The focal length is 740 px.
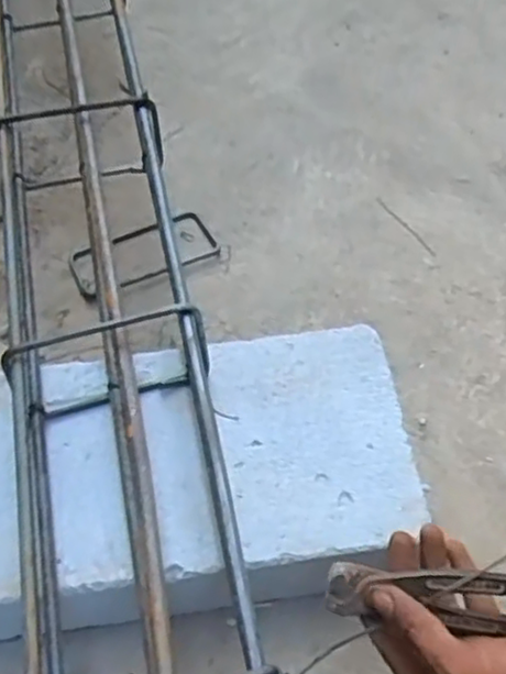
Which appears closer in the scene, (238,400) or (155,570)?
(155,570)

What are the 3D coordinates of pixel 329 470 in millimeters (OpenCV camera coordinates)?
(56, 97, 529)

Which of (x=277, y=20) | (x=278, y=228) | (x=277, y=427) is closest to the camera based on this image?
(x=277, y=427)

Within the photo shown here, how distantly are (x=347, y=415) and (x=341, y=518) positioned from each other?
0.086 metres

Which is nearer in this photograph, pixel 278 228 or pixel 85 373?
pixel 85 373

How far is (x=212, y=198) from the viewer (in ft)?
2.645

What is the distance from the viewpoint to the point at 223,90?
2.995 ft

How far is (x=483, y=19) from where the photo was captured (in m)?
0.997

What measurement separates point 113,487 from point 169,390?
90mm

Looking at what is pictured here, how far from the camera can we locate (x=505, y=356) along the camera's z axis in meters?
0.678

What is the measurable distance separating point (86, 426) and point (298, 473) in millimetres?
164

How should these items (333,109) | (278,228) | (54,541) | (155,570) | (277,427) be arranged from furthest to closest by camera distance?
(333,109) → (278,228) → (277,427) → (54,541) → (155,570)

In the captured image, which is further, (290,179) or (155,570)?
(290,179)

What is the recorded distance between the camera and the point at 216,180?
2.708 feet

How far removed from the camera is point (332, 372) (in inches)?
22.95

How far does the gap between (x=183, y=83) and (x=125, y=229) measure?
0.227 meters

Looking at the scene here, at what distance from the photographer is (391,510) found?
0.504 metres

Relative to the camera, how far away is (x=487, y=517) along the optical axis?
0.580 metres

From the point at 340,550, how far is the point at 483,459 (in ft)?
0.603

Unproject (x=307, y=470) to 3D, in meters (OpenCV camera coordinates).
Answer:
(0.040, 0.097, 0.529)

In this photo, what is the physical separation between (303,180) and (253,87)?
0.520ft

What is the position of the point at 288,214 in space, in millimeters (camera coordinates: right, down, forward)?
(38, -122, 796)

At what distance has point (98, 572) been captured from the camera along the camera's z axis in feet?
1.591
